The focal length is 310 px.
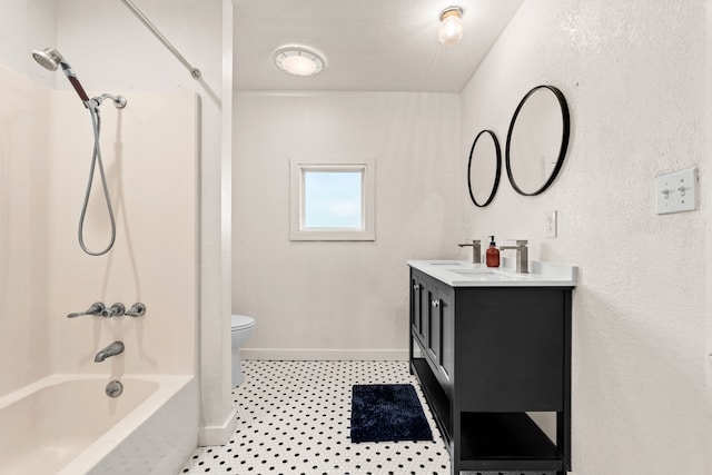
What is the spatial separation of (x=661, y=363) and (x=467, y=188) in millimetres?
1777

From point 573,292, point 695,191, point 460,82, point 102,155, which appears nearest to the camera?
point 695,191

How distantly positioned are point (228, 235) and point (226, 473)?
112 centimetres

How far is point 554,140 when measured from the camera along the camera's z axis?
55.3 inches

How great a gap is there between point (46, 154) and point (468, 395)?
89.8 inches

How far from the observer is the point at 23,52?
57.6 inches

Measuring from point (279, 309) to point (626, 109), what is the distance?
2503mm

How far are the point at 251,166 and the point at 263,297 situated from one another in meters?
1.14

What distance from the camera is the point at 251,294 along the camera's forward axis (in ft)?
8.80

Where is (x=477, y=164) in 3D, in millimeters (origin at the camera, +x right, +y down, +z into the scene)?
(900, -542, 2291)

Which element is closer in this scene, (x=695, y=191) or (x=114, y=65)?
(x=695, y=191)

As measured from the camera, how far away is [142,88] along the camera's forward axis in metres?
1.59

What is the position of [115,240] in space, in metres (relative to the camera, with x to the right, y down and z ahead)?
(-1.21, 0.02, 1.55)

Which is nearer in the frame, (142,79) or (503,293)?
(503,293)

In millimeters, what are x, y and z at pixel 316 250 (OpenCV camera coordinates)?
(-343, 116, 2689)

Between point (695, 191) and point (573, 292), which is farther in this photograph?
point (573, 292)

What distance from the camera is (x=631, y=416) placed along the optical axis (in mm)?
1021

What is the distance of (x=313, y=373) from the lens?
2.42 meters

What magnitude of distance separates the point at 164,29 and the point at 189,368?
175 cm

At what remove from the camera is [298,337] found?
2.68 meters

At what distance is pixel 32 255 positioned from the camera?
1480mm

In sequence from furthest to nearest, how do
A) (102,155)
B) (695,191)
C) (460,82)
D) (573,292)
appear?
(460,82)
(102,155)
(573,292)
(695,191)

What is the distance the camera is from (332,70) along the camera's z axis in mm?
2348
